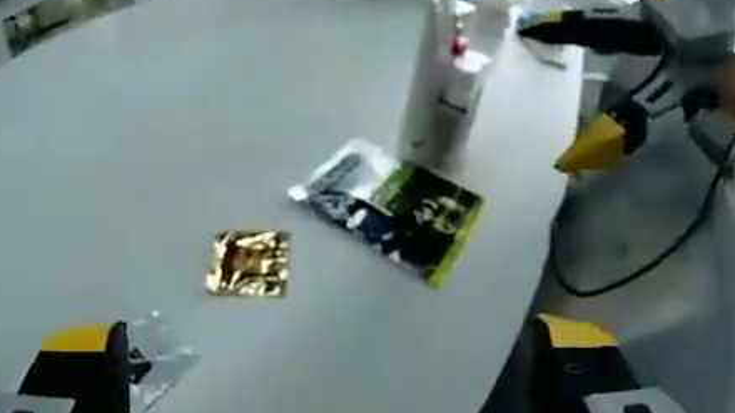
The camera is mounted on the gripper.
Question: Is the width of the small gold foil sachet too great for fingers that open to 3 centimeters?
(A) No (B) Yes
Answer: B

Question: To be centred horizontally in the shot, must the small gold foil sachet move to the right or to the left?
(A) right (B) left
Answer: A

